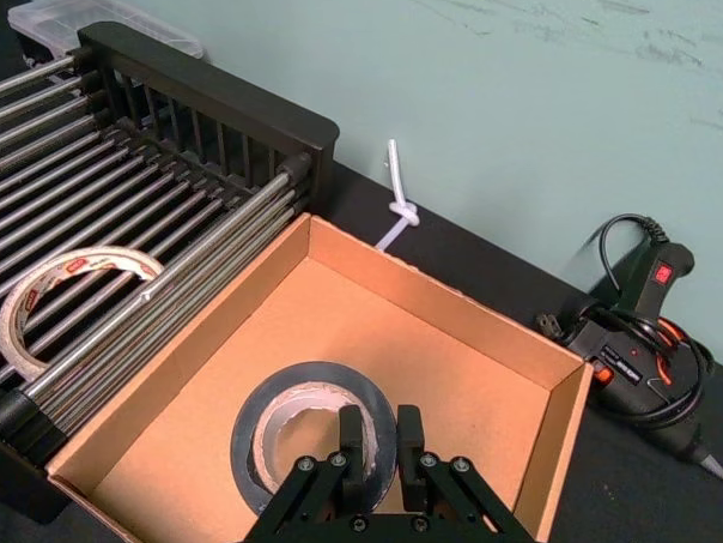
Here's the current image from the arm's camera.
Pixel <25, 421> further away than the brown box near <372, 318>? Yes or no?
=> no
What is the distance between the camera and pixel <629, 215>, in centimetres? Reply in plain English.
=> Measured from the camera, pixel <629, 215> is 30.9 centimetres away.
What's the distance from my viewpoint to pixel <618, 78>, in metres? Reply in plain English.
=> Pixel <618, 78> appears at a camera distance of 0.266 metres.
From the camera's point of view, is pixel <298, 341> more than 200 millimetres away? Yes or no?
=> yes
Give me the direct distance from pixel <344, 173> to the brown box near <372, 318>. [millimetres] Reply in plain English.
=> Straight-line distance, pixel <344, 173> to the brown box near <372, 318>: 150 millimetres.
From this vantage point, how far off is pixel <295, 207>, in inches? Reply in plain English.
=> Pixel <295, 207> sits 12.0 inches from the camera.
